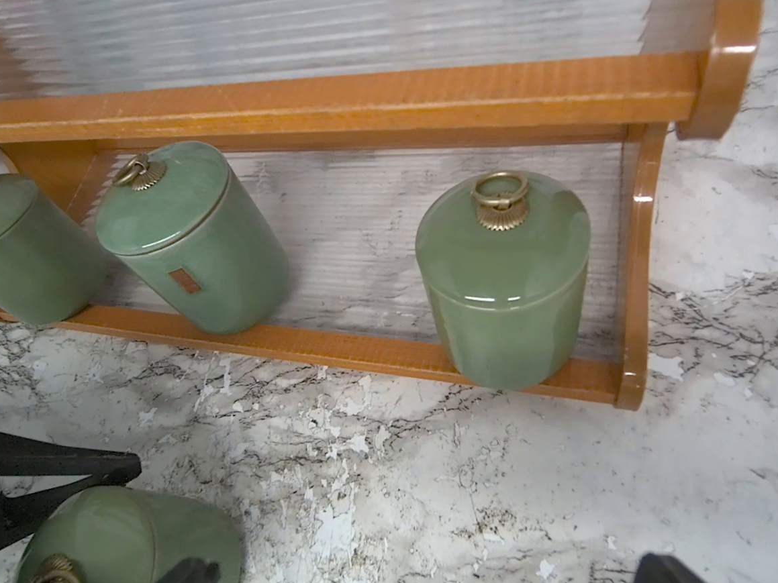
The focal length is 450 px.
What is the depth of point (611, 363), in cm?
23.9
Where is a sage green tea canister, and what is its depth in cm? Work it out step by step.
Location: (502, 239)
Edge pixels: (488, 386), (510, 171)
Span in pixels = sqrt((510 - 488)^2 + (386 - 171)^2) = 216 px
Physical span ≈ 9.6 cm
Distance = focal length * physical span / span in pixels = 450 * 9.6 / 216 = 20.0 cm
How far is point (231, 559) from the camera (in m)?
0.255
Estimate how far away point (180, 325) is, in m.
0.318
